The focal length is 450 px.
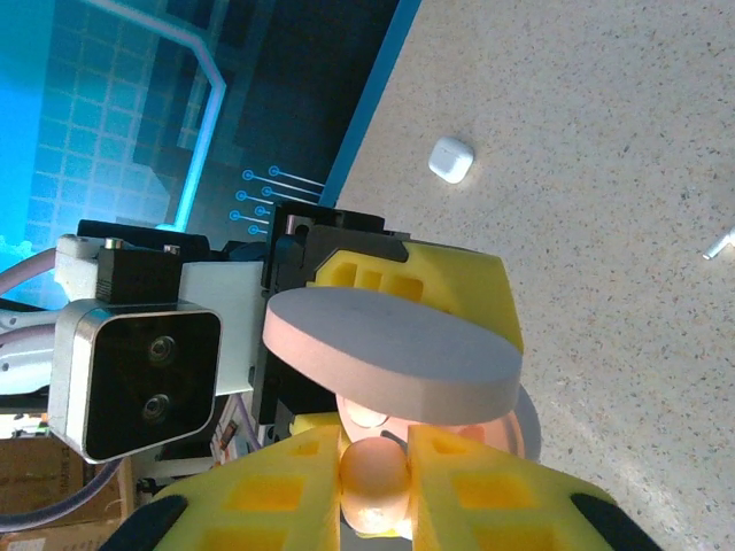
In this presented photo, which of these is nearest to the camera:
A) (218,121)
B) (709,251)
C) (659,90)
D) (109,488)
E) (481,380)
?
(481,380)

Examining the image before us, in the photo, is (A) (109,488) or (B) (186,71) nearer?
(B) (186,71)

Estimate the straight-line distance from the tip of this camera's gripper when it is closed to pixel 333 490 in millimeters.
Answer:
25

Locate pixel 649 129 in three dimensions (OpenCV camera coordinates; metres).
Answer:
(0.226, -0.122, 0.358)

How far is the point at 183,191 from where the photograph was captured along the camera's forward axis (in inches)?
27.35

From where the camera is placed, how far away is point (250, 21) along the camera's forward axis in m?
0.616

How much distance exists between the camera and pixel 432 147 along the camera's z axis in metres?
0.567

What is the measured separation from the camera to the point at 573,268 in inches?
15.52

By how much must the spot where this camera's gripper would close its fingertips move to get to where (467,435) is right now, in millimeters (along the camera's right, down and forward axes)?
(20, 0, 6)

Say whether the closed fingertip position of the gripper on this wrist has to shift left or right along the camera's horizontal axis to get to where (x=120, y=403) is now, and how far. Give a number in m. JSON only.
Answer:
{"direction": "left", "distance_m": 0.071}

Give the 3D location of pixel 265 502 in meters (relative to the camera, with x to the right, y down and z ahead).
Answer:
(-0.016, 0.035, 0.071)

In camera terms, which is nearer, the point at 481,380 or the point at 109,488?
the point at 481,380

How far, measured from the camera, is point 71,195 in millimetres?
629

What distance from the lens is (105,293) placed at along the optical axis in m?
0.132

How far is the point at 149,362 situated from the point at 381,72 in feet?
2.174

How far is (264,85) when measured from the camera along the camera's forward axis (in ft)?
2.195

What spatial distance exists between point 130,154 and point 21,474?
5.431 feet

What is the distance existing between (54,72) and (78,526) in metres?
1.673

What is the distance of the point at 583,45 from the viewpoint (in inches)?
16.35

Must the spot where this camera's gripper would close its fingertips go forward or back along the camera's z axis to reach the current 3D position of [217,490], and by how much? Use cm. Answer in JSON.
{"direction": "back", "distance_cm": 2.8}

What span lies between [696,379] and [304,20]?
0.644m

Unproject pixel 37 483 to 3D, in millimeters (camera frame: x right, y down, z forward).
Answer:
(-1225, 752, 1642)

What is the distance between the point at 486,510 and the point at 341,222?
0.420 ft

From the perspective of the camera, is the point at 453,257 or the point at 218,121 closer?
the point at 453,257

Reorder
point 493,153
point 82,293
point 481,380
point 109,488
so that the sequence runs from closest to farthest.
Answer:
1. point 481,380
2. point 82,293
3. point 493,153
4. point 109,488

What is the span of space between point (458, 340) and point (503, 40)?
50.7 cm

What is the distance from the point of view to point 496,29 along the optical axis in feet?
1.658
